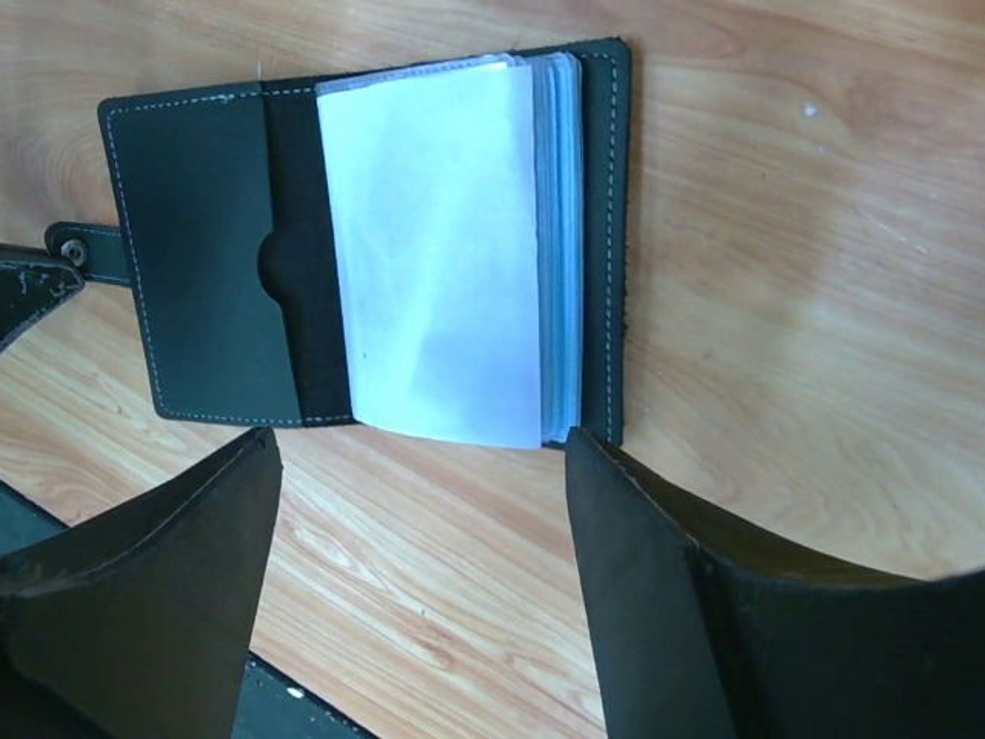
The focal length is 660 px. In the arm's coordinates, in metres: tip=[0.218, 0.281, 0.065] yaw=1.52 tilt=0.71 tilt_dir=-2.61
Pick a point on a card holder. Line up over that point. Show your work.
Card holder: at (213, 147)
Where the gripper would land: (453, 398)
Gap right in the image: about -0.078 m
Gap up in the image: about 0.066 m
Image right, in the arm's axes = (cos(yaw), sin(yaw)) = (cos(1.52), sin(1.52)) = (0.051, 0.999)
Image up, in the arm's axes = (-sin(yaw), cos(yaw)) = (-0.999, 0.051)
Move = gap right * image right + gap up * image up = -0.078 * (0.051, 0.999) + 0.066 * (-0.999, 0.051) = (-0.070, -0.075) m
Target = tip + move = (0.218, 0.281) + (-0.070, -0.075) = (0.148, 0.206) m
Distance to move = sqrt((-0.070)^2 + (-0.075)^2) = 0.103 m
Lined up before the move (within 0.02 m)? 0.103 >= 0.02, so no
